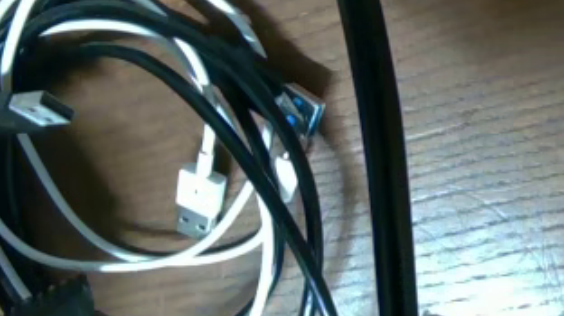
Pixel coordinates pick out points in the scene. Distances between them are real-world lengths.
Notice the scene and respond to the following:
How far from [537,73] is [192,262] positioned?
124mm

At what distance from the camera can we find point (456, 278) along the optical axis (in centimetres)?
17.1

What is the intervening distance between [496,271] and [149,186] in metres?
0.115

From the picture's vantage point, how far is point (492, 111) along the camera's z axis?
0.158 meters

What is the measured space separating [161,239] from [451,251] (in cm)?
9.7

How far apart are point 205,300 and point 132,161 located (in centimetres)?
5.2

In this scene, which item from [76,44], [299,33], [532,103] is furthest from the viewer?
[76,44]

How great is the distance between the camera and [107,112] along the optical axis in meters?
0.205

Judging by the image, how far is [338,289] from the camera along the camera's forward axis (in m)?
0.187

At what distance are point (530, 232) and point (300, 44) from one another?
8.7 centimetres

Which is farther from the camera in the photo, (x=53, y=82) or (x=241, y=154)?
(x=53, y=82)

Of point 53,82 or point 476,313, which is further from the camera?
point 53,82

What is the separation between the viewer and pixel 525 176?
15.8cm

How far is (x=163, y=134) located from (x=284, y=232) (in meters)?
0.055

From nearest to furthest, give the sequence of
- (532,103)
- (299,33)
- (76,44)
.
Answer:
(532,103)
(299,33)
(76,44)

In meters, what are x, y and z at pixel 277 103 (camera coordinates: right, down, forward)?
(-0.001, -0.016, 0.174)

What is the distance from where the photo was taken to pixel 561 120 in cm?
15.1

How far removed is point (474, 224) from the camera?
0.544 feet

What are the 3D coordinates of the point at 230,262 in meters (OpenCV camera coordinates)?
(-0.016, 0.035, 0.200)

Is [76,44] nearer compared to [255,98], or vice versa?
[255,98]

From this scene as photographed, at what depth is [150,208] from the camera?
0.207m

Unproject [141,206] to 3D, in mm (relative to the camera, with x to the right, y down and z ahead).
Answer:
(-45, 16, 208)

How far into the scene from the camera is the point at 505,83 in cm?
15.5
